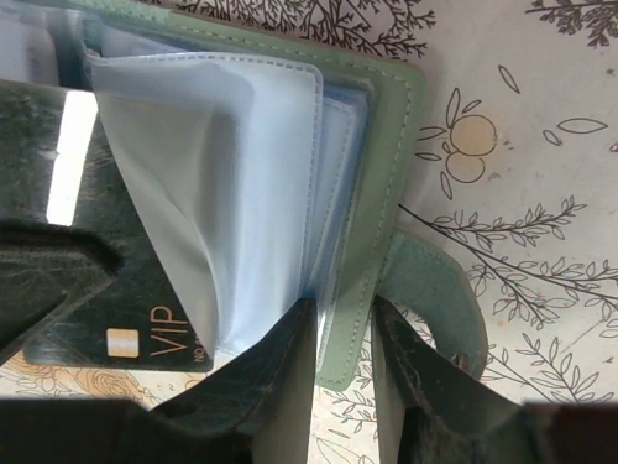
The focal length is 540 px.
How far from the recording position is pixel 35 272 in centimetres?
13.9

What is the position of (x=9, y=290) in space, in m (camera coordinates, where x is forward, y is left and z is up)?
(0.139, 0.075, -0.015)

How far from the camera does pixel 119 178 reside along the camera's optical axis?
0.139 m

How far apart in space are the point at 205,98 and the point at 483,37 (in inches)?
2.45

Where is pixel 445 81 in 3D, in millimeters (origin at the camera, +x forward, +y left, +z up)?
(111, -29, 32)

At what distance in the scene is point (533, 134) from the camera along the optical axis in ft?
0.364

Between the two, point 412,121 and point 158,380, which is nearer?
point 412,121

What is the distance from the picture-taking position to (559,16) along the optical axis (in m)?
0.098

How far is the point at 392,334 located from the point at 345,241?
3.4cm

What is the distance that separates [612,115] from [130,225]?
119 mm

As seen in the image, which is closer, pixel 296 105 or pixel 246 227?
pixel 296 105

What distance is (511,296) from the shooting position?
134mm

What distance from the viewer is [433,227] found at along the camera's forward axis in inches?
5.13

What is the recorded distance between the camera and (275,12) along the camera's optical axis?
0.379 feet

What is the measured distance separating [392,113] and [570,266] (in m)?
0.057

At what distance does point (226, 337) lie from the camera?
0.165 metres

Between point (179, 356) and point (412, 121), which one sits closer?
point (412, 121)
